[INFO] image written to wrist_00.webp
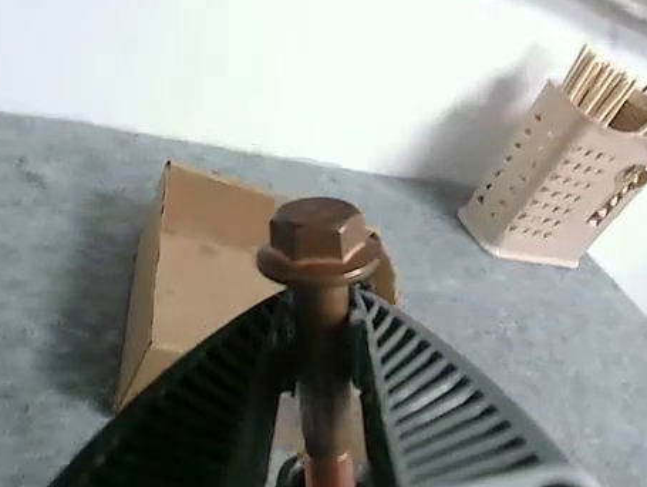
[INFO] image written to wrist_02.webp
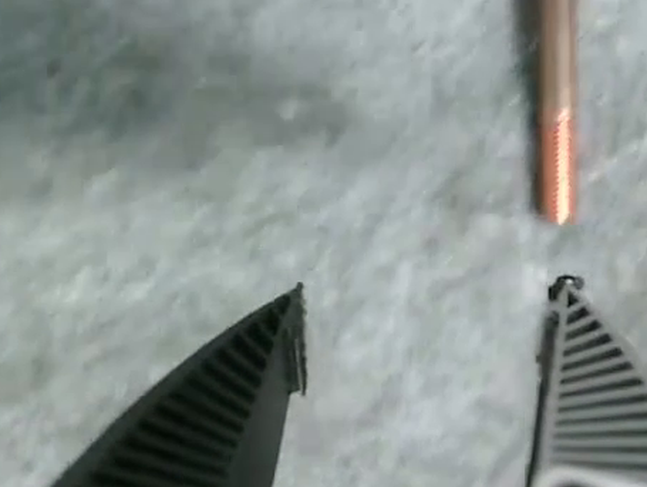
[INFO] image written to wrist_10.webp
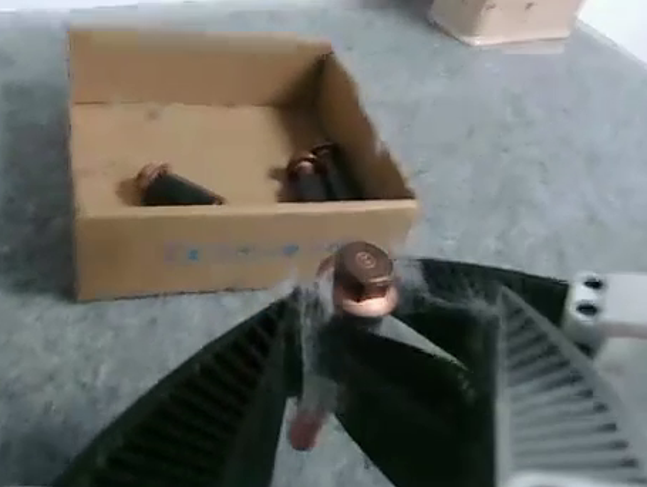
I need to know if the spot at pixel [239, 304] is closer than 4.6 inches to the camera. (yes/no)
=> No
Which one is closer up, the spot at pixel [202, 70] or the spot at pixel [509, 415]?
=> The spot at pixel [509, 415]
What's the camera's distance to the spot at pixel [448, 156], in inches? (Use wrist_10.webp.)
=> 14.5 inches
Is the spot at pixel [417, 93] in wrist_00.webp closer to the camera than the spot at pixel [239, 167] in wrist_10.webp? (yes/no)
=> No
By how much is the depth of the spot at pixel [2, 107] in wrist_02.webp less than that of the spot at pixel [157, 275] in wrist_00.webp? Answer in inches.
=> 6.2 inches
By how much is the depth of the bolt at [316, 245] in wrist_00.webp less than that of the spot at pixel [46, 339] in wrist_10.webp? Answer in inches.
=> 5.5 inches
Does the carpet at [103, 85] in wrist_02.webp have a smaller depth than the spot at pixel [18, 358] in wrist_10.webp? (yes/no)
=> Yes
